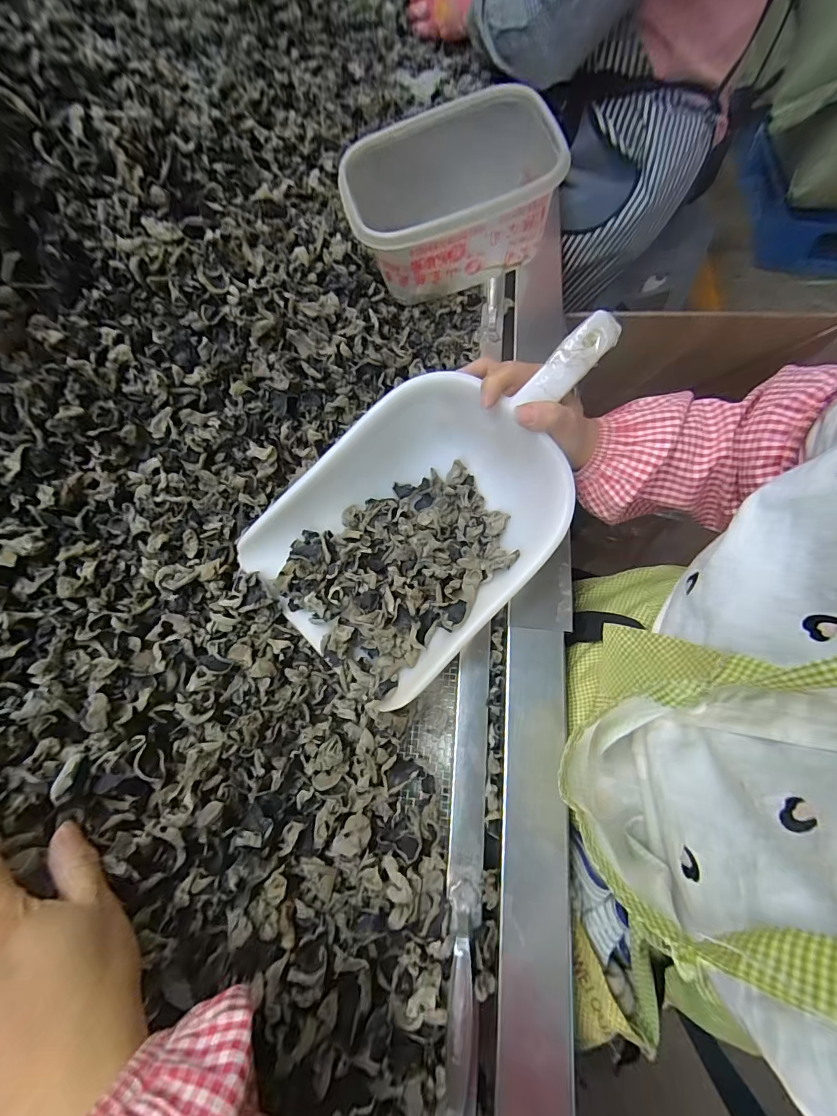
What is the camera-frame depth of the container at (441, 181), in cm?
44.9
